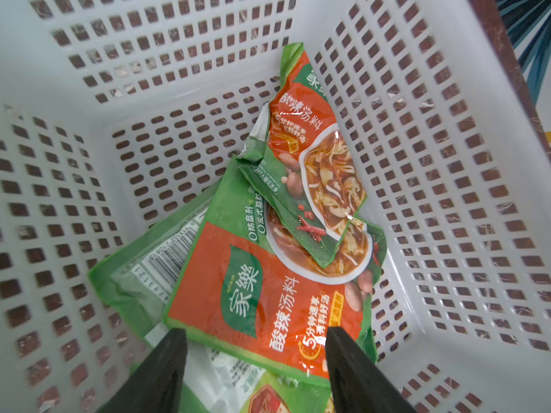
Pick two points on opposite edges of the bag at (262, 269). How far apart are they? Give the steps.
True span ≈ 13.1 cm
Edges: (194, 241), (370, 314)
Span in pixels = sqrt((370 - 194)^2 + (314 - 241)^2) = 191 px
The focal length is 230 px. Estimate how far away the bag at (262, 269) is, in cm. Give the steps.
Distance = focal length * true span / span in pixels = 230 * 13.1 / 191 = 15.8 cm
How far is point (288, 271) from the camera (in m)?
0.161
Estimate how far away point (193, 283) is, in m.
0.135
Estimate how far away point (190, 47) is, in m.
0.169
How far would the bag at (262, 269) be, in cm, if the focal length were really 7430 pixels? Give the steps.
Distance = focal length * true span / span in pixels = 7430 * 13.1 / 191 = 509.6 cm
